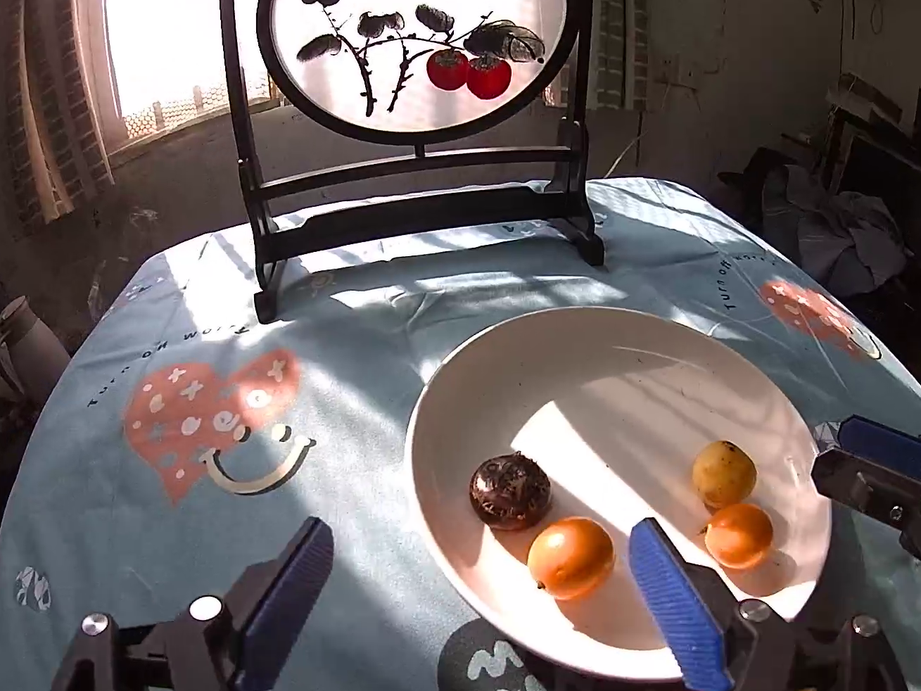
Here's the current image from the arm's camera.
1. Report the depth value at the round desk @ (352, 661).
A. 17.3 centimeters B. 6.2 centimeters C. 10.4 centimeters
A
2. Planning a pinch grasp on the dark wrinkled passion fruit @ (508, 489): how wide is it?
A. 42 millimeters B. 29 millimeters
A
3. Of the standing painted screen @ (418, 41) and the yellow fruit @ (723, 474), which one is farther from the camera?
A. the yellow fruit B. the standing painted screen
B
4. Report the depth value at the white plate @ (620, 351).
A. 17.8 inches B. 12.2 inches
B
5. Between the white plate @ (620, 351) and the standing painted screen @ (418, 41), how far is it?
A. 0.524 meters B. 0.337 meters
B
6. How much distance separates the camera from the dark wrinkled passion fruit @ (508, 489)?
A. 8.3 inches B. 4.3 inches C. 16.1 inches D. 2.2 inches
A
